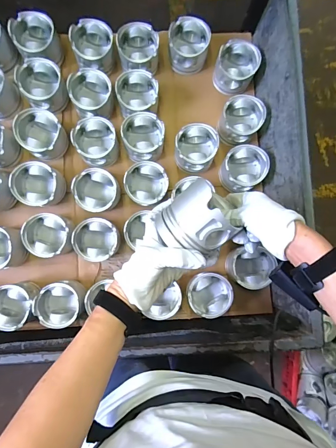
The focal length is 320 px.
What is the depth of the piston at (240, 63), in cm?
75.5
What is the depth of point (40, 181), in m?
0.66
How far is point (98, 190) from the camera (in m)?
0.68
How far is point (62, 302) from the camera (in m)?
0.65
